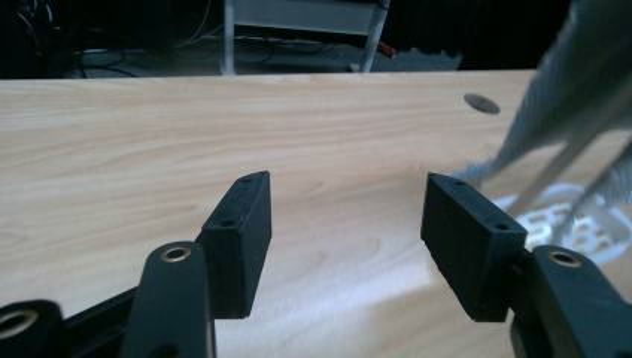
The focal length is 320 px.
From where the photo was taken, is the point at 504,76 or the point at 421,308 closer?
the point at 421,308

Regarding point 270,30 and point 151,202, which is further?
point 270,30

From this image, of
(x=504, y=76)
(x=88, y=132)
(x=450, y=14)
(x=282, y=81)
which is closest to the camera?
(x=88, y=132)

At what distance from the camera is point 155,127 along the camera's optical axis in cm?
27.3

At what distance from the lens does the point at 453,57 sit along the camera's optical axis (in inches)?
92.81

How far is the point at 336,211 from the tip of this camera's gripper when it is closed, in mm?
134

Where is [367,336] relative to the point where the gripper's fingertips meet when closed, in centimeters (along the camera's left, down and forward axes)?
(-2.0, 8.2, 7.0)

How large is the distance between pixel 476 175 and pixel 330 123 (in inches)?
5.93

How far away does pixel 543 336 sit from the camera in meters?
0.061

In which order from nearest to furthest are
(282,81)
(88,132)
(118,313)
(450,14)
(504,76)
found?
(118,313) < (88,132) < (282,81) < (504,76) < (450,14)

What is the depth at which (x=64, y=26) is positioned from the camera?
51.67 inches

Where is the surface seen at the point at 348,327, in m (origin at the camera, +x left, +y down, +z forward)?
(-0.018, 0.085, 0.185)

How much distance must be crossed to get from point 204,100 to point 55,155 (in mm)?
129

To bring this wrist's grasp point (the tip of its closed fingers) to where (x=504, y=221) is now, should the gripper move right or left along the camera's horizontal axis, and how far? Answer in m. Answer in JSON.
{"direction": "right", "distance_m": 0.033}

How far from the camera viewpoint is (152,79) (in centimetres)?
32.1

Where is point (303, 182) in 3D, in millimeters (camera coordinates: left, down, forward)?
(10, 3, 261)

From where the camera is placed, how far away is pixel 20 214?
19.7 centimetres

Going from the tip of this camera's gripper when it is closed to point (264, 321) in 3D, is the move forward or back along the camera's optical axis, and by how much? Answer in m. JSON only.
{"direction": "forward", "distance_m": 0.065}

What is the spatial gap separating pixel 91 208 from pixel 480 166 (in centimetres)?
33.2

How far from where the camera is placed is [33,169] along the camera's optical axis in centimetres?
22.1

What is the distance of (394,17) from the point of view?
2.026 meters

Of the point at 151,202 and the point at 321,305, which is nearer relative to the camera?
the point at 321,305

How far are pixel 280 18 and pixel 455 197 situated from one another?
158.3cm

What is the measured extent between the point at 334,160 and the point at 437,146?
4.70 inches

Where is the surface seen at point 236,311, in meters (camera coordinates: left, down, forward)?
(0.019, 0.032, 0.077)

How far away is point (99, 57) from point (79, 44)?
0.338 feet

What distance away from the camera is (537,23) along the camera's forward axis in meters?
1.168
